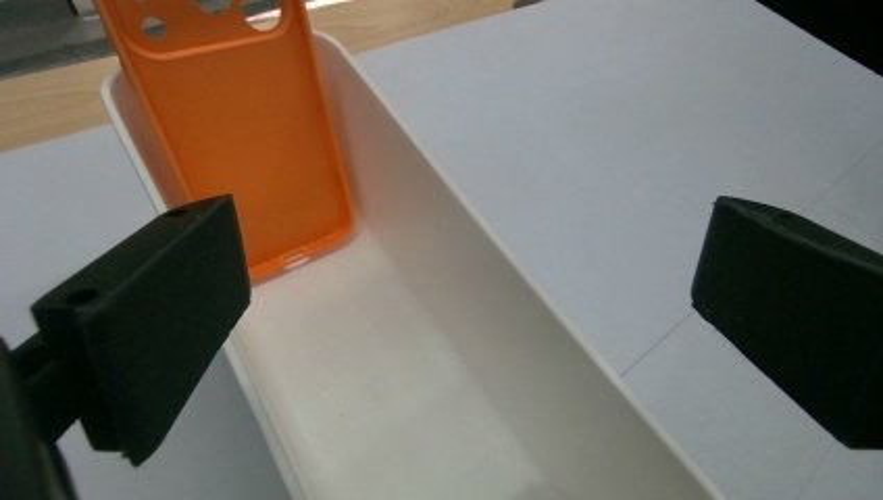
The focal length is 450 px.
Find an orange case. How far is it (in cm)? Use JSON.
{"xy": [221, 76], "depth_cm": 19.1}
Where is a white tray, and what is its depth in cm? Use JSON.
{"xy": [430, 390], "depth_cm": 21.8}
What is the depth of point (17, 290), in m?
0.215
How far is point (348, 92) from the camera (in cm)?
21.0
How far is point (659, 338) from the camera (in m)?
0.258
